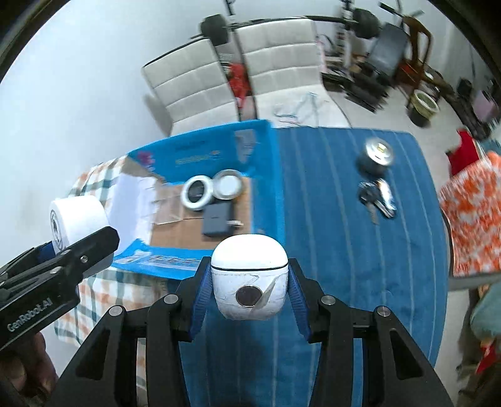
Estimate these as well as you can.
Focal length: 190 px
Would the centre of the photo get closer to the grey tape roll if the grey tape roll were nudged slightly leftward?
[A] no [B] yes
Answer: B
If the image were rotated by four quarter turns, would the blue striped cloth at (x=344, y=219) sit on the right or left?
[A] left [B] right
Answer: B
